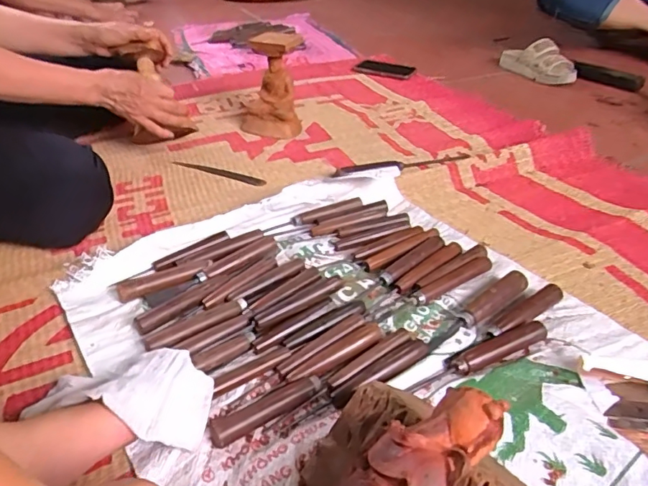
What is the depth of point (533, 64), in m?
1.232
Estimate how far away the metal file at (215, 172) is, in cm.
88.8
